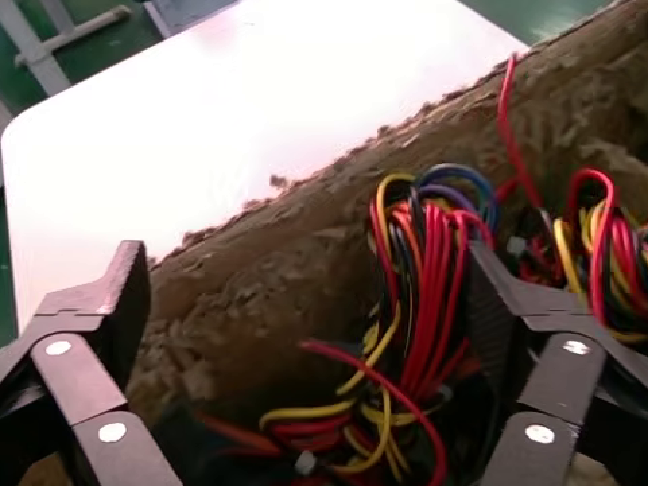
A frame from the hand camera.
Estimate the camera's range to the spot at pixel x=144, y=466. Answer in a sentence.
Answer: I'd estimate 8.0 cm.
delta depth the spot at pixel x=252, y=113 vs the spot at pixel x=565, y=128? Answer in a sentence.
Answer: The spot at pixel x=252, y=113 sits 45.9 cm further back.
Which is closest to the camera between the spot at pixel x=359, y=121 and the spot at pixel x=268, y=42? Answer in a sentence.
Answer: That's the spot at pixel x=359, y=121.
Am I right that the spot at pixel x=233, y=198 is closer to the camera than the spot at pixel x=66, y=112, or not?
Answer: yep
